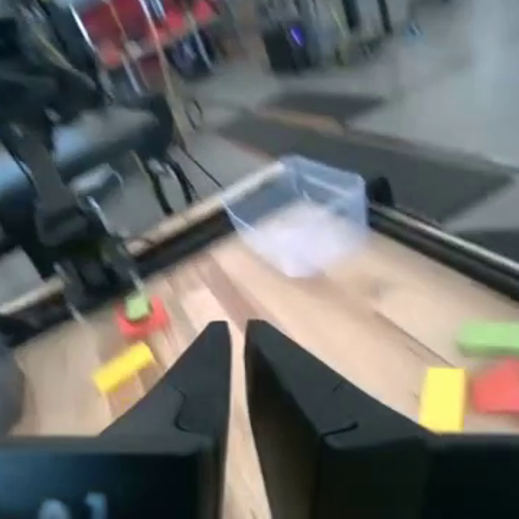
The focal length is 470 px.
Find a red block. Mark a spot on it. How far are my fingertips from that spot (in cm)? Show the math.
Where the fingertips would meet: pixel (237, 344), depth ≈ 10.9 cm
Red block: pixel (512, 389), depth ≈ 35.0 cm
Ahead = object depth − fingertip depth = 35.0 − 10.9 = 24.1 cm
Right of the fingertips ≈ 23.1 cm
Down from the fingertips ≈ 7.6 cm
Straight-line distance = √(ahead² + right² + down²) = √(24.1² + 23.1² + 7.6²) = 34.2 cm
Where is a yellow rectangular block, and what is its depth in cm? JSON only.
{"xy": [444, 379], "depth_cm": 38.4}
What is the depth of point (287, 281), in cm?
60.0
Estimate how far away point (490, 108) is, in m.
2.695
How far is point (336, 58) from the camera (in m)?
4.678
